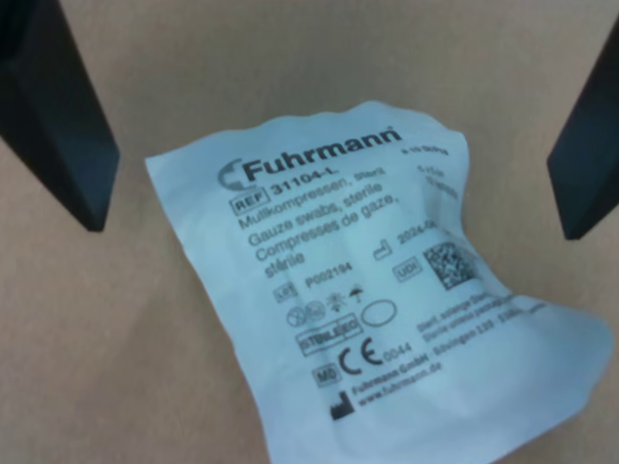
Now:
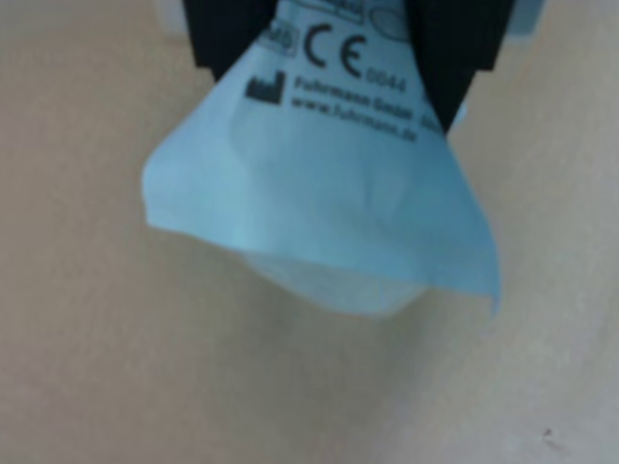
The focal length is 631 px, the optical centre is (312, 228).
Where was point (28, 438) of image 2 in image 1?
out of view
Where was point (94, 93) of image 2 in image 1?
[104, 300]
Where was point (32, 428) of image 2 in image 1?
out of view
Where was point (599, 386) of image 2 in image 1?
out of view
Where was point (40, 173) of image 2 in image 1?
[34, 434]
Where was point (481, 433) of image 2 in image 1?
out of view
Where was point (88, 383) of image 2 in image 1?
out of view
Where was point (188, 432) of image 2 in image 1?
out of view
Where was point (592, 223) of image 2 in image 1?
out of view
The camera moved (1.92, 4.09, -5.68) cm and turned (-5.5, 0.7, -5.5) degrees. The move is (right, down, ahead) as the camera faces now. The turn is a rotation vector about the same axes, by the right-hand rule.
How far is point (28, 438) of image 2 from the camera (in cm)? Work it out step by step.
In image 1: out of view, so can't triangulate
Estimated depth ≈ 17.0 cm
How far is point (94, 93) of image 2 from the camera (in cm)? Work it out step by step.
In image 1: (104, 300)
Lens distortion: small
Corrected for the turn = (104, 300) rotated by (5.5, -0.7, 5.5) degrees = (93, 219)
Disparity in y = 219 − 93 = 126 px
Pixels from centre = 219 − 228 = -9 px
Depth = (focal length × move down − pixels from centre × move ahead) / disparity = (631 × 4.09 − (-9) × (-5.68)) / 126 = (2580.79 − 51.12) / 126 = 2529.67 / 126 = 20.1 cm
